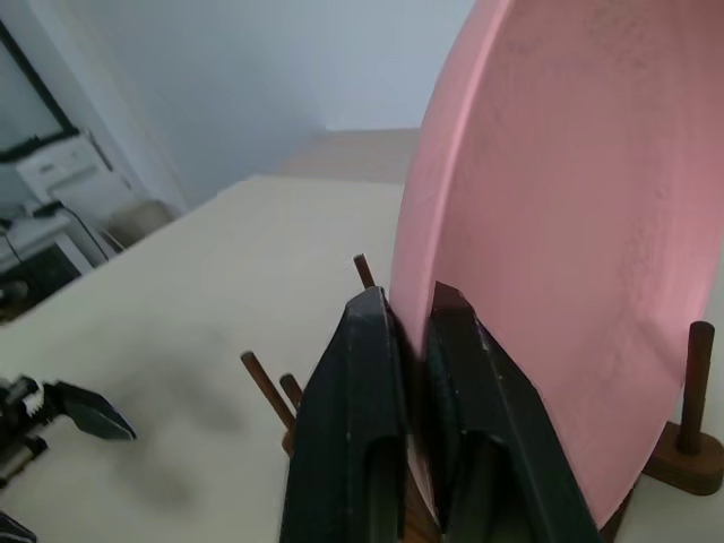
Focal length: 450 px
Of the pair the spot at pixel x=559, y=135 and the spot at pixel x=385, y=313, the one farther out is the spot at pixel x=559, y=135.
From the viewpoint of this photo, the spot at pixel x=613, y=402 is 17.5 cm away.
From the camera's viewpoint, the closer of the spot at pixel x=408, y=364 and the spot at pixel x=710, y=231 is the spot at pixel x=408, y=364.
Looking through the camera, the spot at pixel x=701, y=508 is about 19.9 cm away.
